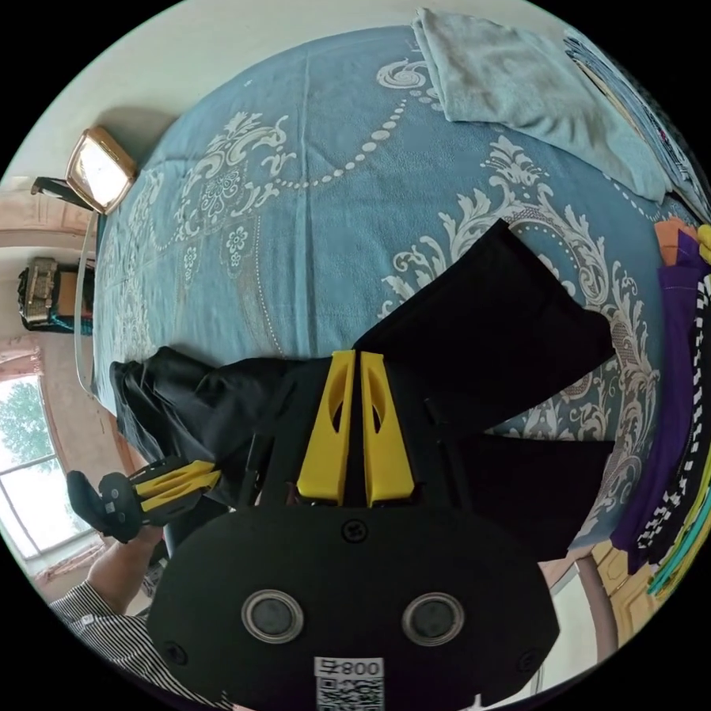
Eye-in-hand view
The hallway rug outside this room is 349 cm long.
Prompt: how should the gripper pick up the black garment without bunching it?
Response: Pinch it lightly by an edge or corner and lift slowly so the fabric hangs flat.

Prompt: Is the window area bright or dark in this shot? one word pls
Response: Bright

Prompt: What depth does the camera see pixel <235, 255> at?
Response: about 24.3 centimetres

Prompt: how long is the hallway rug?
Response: The hallway rug is 349 cm long.

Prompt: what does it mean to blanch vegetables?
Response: Boil briefly, then chill in ice water

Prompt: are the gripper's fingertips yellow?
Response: Yes, they're yellow

